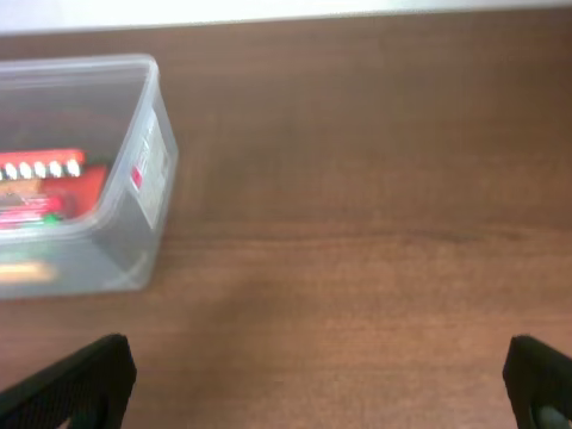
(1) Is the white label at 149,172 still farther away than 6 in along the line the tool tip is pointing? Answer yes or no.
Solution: Yes.
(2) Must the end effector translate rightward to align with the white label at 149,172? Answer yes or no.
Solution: No.
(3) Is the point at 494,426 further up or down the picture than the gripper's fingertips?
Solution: Down.
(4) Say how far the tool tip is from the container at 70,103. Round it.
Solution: About 37 cm.
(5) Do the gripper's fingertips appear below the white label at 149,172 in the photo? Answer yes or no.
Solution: Yes.
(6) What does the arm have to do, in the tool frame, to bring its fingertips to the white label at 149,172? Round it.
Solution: 13 cm to the left, 3 cm down and 22 cm forward.
